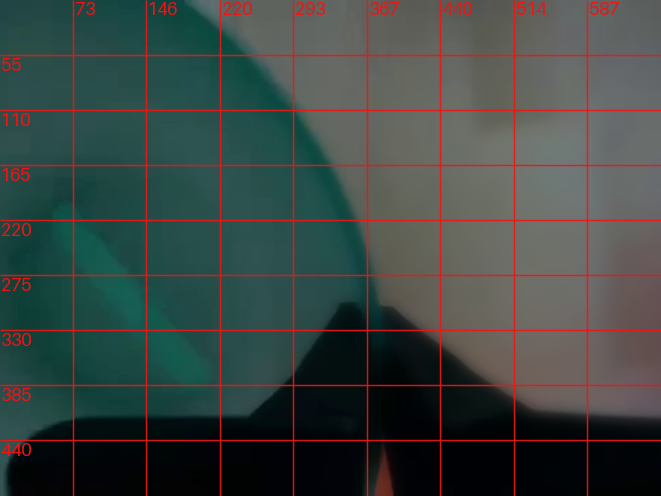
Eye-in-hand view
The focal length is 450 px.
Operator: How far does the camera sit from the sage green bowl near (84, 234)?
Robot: About 13.9 cm
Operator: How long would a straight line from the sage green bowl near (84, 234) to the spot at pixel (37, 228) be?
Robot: About 1.4 cm
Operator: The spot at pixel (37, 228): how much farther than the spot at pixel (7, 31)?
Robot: About 2.3 cm
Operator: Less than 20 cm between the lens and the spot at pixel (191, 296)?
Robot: Yes
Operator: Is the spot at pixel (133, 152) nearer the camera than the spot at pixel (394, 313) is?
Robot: No
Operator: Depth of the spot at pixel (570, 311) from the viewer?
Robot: About 18.2 cm
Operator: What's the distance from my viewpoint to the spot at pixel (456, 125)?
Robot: About 17.1 cm
